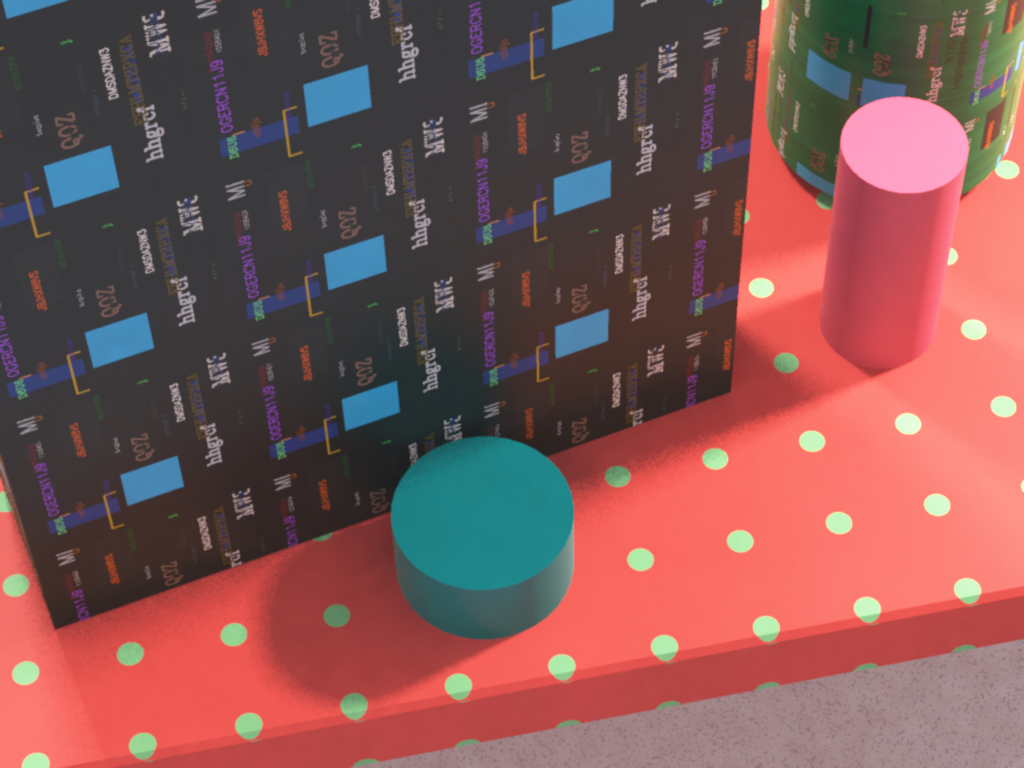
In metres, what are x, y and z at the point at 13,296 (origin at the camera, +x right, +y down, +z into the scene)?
(-0.121, -0.021, 0.644)

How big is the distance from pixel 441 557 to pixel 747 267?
0.157m

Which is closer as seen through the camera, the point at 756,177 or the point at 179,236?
the point at 179,236

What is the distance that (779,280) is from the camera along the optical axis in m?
0.833

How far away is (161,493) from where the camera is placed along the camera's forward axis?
731mm

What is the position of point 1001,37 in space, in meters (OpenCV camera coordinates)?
(0.146, -0.103, 0.789)

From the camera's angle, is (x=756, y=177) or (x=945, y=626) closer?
(x=945, y=626)

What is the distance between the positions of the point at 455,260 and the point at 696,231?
0.244ft

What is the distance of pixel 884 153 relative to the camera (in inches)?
29.66

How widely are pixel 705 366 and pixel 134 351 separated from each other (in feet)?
0.624

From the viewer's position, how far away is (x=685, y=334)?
2.535 ft

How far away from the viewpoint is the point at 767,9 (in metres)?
0.901

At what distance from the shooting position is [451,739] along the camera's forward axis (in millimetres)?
765

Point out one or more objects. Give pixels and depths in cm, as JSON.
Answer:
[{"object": "cylinder", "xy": [483, 537], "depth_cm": 74.7}]

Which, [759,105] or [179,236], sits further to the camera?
[759,105]

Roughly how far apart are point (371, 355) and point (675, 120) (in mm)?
105

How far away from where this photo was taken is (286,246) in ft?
2.200

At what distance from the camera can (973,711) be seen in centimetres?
152.8
